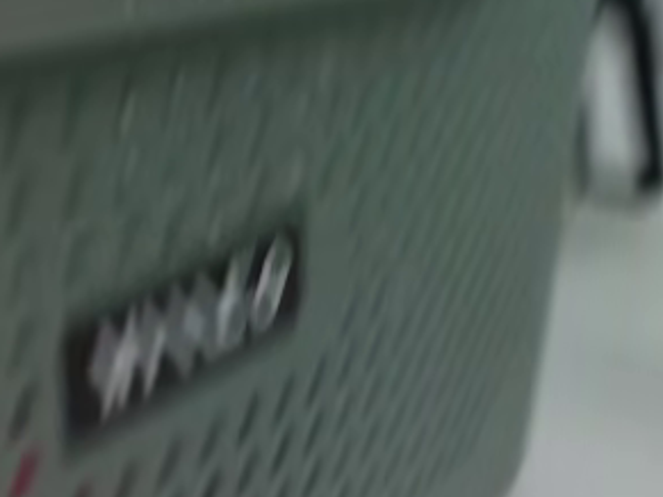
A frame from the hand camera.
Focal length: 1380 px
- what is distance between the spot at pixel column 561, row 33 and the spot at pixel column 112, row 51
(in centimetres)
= 15.1
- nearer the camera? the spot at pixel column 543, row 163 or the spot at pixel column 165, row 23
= spot at pixel column 165, row 23
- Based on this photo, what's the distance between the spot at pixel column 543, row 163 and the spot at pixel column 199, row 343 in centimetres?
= 12.9
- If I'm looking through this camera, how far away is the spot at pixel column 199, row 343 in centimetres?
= 23.9
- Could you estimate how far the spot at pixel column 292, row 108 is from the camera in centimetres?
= 24.4
